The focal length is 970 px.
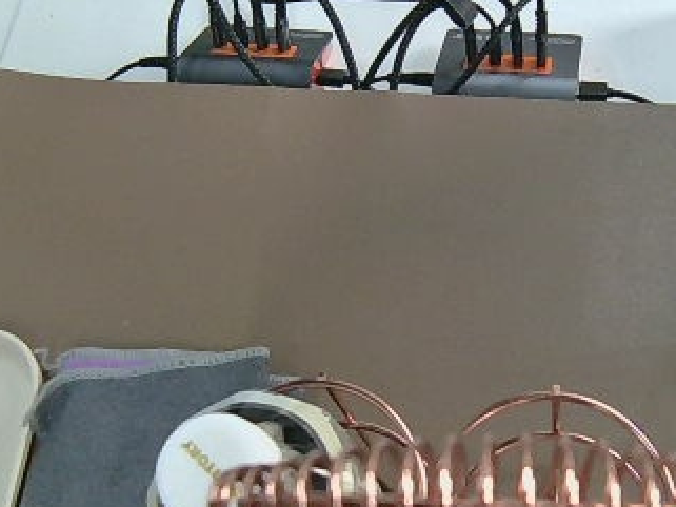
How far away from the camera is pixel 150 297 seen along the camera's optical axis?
523 mm

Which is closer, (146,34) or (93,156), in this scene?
(93,156)

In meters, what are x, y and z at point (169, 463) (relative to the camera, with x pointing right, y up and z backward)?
(-0.042, -0.054, -0.252)

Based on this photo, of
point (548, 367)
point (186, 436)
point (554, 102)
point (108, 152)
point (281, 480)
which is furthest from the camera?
point (108, 152)

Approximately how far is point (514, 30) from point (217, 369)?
28.9 cm

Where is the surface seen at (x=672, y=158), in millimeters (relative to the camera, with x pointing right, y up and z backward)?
(175, 50, -497)

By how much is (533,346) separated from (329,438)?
204 mm

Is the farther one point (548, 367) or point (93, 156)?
point (93, 156)

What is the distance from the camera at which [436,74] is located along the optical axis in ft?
2.086

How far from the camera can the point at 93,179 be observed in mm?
561

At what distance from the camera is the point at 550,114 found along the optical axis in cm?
52.2

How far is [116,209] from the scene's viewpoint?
1.804 ft

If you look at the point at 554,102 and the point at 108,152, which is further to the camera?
the point at 108,152

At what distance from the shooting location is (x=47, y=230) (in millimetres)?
552

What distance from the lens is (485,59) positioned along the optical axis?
0.637 metres

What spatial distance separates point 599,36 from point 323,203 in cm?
25.8

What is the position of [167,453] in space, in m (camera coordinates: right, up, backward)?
(-0.043, -0.051, -0.253)

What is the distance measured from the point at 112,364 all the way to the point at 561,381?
8.69 inches

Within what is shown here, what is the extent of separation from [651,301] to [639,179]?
0.069 m

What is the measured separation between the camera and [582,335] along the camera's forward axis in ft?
1.529

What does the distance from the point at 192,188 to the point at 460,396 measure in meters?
0.190

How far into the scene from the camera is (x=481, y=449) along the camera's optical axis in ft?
1.477

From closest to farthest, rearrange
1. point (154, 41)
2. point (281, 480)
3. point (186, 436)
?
point (281, 480) → point (186, 436) → point (154, 41)
